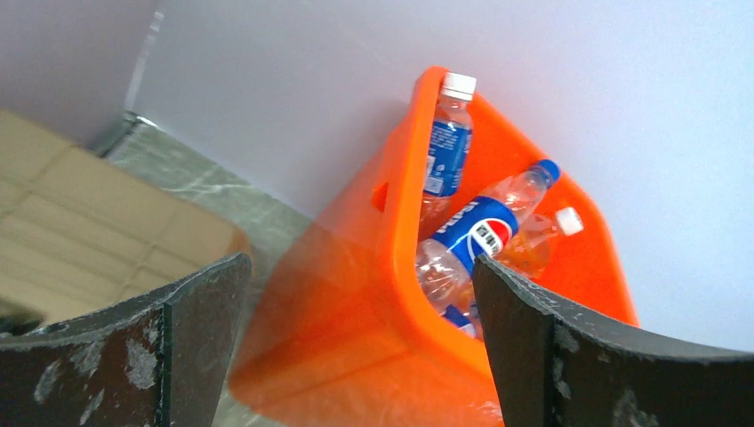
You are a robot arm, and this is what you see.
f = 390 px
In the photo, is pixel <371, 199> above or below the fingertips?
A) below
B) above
B
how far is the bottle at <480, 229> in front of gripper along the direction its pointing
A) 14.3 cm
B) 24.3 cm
A
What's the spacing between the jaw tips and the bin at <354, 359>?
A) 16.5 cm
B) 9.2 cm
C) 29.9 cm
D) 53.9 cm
A
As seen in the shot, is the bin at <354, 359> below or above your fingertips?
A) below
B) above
A
